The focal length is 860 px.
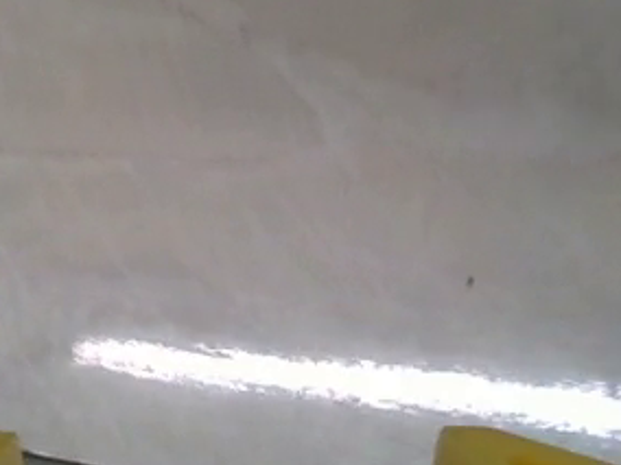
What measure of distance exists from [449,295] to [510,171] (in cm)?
3.3

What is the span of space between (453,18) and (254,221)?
0.071m

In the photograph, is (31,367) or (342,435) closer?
(342,435)

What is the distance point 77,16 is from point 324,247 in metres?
0.095

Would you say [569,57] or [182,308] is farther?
[182,308]

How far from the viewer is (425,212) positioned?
212 mm

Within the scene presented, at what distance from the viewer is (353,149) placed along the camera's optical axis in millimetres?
215

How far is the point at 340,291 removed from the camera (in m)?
0.222

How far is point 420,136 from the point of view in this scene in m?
0.209

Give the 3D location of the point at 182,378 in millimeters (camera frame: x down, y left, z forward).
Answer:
(40, 36, 240)

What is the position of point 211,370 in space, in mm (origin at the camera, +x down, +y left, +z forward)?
(37, 27, 237)

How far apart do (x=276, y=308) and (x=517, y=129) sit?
76 millimetres

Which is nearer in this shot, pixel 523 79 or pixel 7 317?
pixel 523 79

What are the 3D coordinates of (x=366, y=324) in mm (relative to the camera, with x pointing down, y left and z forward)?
(23, -13, 221)

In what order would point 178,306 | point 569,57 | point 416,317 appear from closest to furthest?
1. point 569,57
2. point 416,317
3. point 178,306

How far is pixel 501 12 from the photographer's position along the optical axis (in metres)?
0.198

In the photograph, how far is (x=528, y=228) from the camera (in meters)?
0.205

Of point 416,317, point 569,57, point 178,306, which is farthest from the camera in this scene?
point 178,306

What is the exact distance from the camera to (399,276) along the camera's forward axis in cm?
21.7

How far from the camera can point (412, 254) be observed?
0.705ft

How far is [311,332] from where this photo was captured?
0.226 m

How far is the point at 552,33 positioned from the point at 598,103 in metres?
0.018
